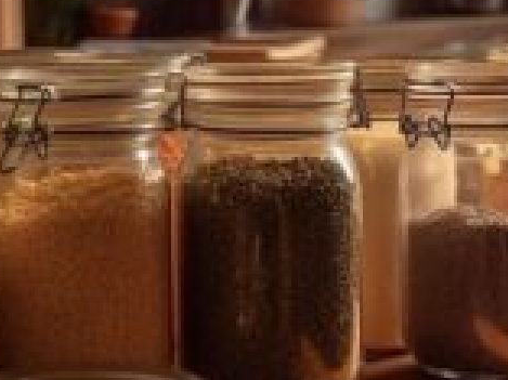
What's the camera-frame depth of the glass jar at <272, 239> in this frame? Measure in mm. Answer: 1381 mm
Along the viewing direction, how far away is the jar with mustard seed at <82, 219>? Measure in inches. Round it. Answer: 53 in
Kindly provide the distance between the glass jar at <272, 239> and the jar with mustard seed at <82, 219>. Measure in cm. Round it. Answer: 10 cm
